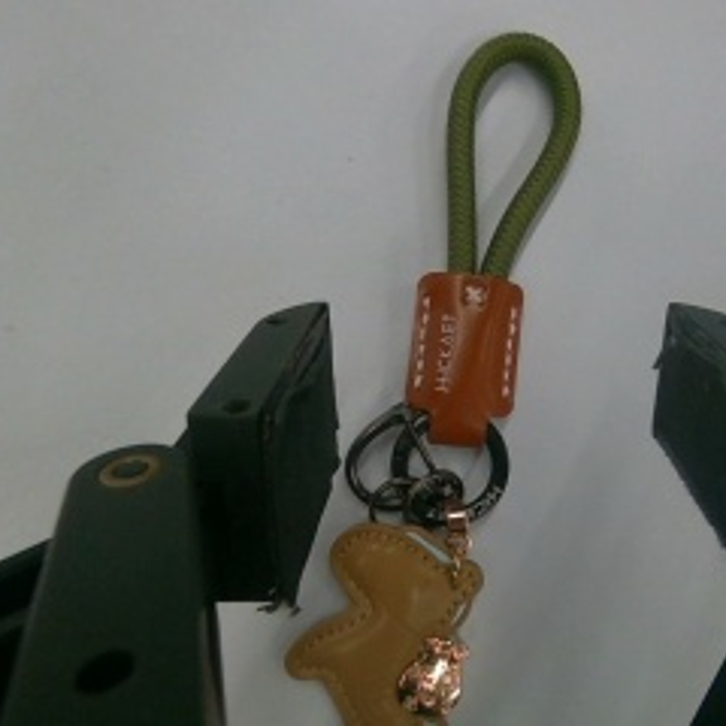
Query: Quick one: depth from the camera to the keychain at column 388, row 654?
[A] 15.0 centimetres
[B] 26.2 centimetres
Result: [A]
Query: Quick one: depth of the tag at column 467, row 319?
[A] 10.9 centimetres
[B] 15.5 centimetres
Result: [B]
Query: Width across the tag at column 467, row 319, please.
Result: 2.4 centimetres
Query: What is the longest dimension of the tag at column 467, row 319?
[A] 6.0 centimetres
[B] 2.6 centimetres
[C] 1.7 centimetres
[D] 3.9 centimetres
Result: [D]
